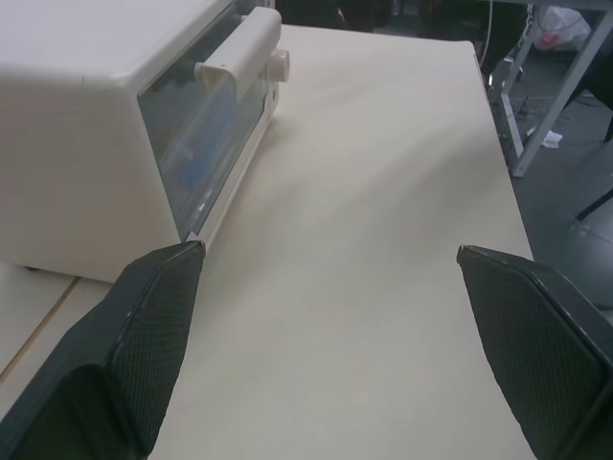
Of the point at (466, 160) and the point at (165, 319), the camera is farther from the point at (466, 160).
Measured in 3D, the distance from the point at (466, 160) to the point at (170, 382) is 0.413 m.
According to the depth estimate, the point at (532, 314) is 0.070 m from the camera.
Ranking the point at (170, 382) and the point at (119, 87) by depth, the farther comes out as the point at (119, 87).
